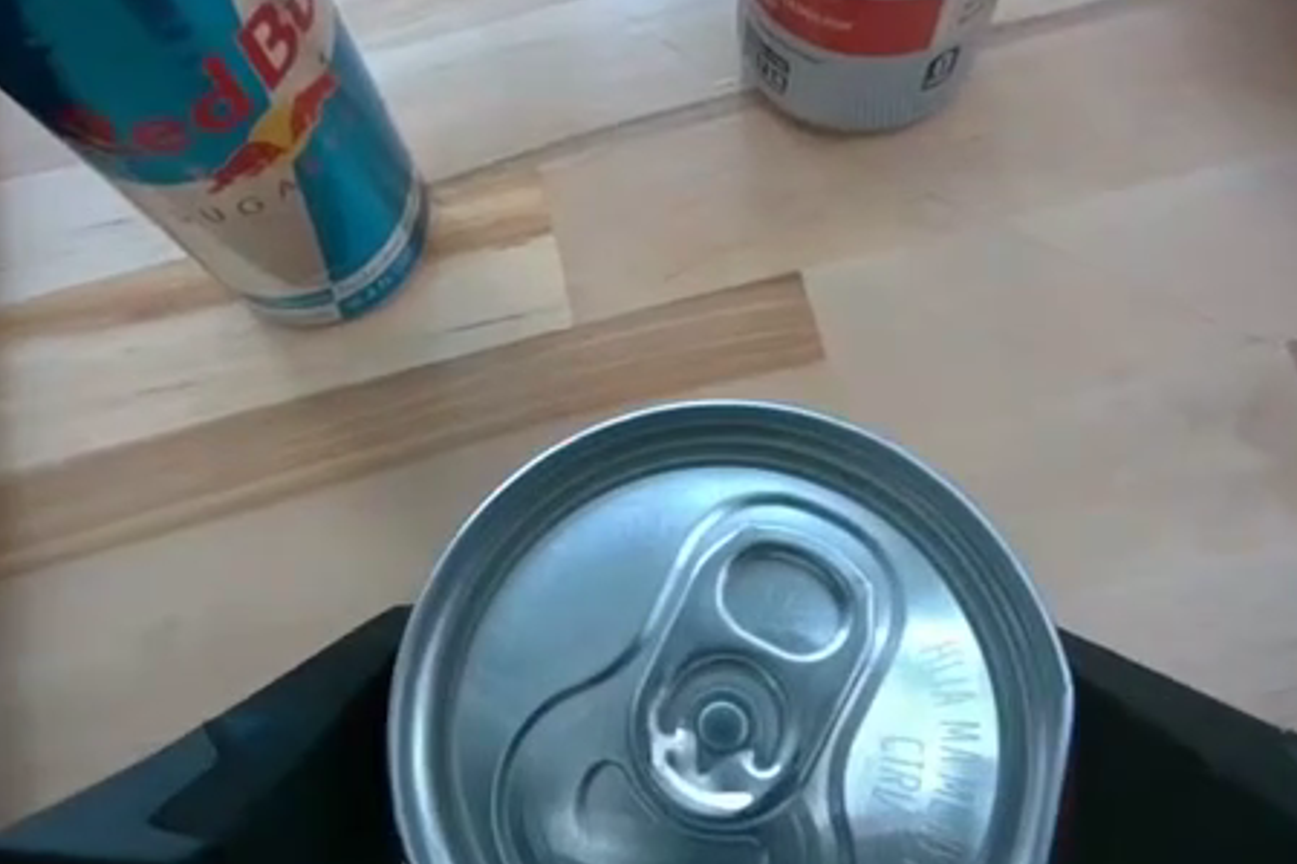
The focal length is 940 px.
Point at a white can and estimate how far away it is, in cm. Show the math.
Location: (865, 33)
Edges: (740, 46), (974, 46)
Span in pixels = 974 - 740 = 234 px
True span ≈ 5.0 cm
Distance = focal length · true span / span in pixels = 940 · 5.0 / 234 = 20.1 cm
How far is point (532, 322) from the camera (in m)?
0.217
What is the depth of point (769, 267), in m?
0.215
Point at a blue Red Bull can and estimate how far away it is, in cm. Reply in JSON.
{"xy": [258, 134], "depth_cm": 15.4}
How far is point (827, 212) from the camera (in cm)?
21.7
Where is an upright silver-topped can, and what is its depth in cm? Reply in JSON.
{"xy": [732, 723], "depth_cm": 7.7}
